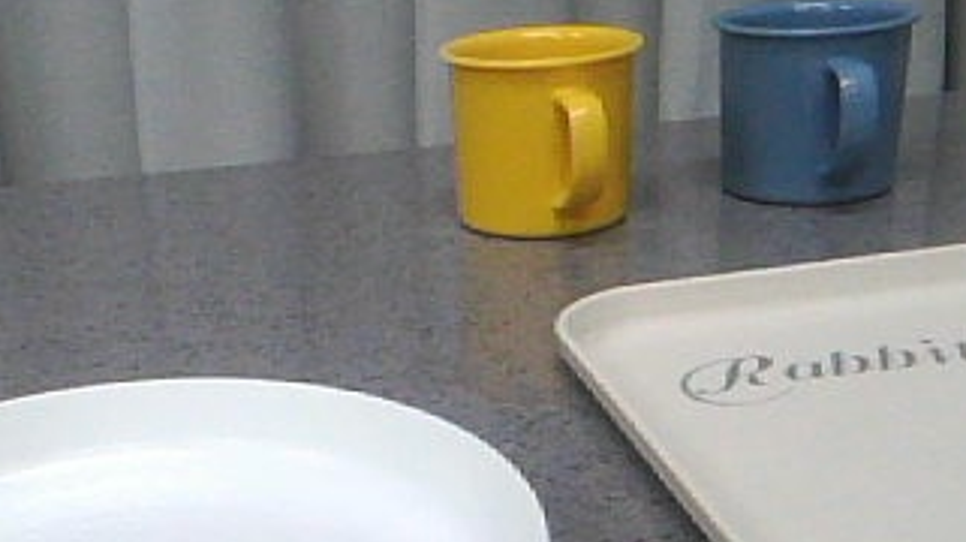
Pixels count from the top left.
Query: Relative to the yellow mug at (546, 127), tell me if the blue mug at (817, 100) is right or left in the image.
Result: right
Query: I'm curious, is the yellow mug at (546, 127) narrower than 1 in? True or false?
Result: False.
